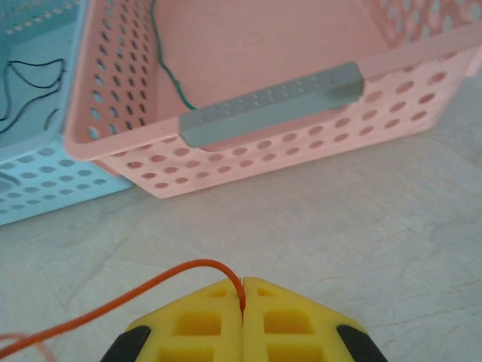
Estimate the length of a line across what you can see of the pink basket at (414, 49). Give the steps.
Actual span ≈ 20.5 cm
Opposite edges: (72, 98), (450, 98)
Apparent span = 450 − 72 = 378 px
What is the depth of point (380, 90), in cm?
13.8
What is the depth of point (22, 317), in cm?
21.0
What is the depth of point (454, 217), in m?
0.161
